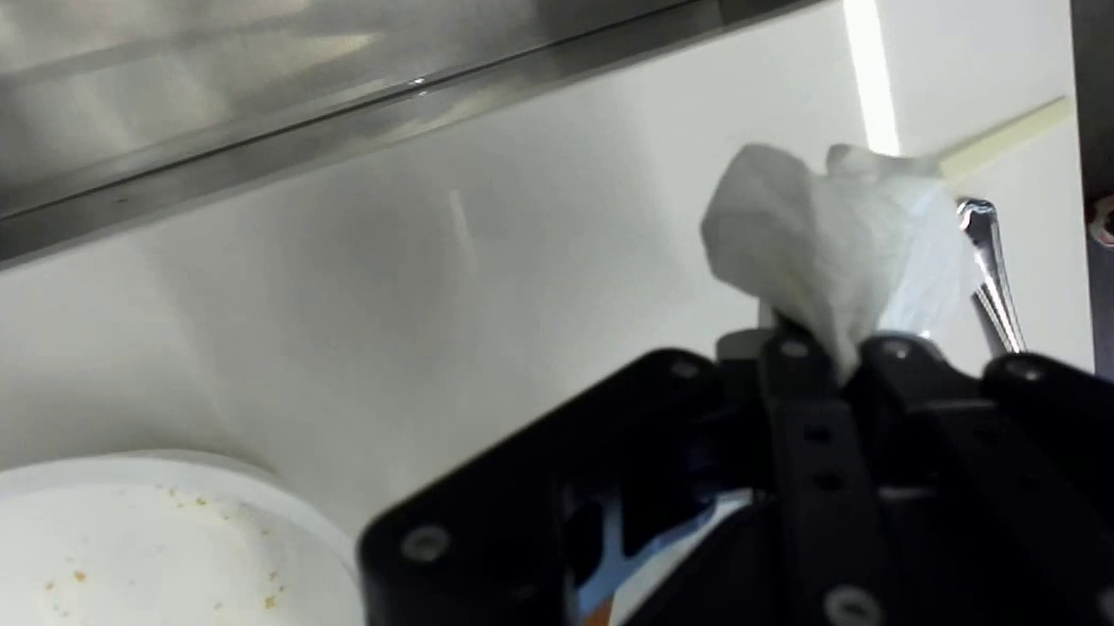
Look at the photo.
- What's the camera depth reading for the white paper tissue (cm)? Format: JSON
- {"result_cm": 14.0}
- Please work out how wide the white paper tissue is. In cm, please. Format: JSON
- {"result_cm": 5.2}
